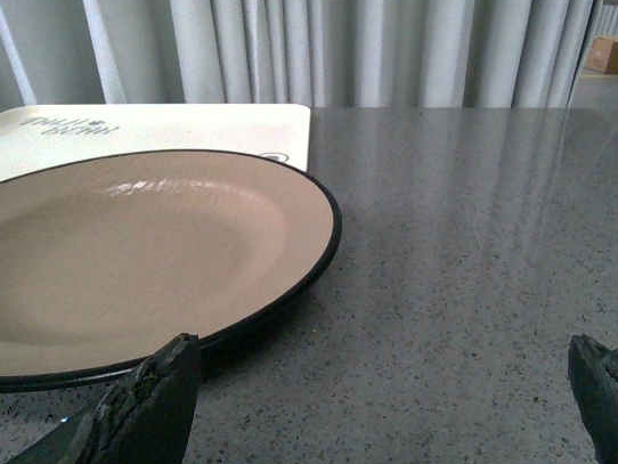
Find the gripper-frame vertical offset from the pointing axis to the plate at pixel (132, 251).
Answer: Down 7.4 centimeters.
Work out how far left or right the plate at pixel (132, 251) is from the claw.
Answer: Left 13.6 centimeters.
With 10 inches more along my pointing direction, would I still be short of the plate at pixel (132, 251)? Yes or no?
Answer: No.
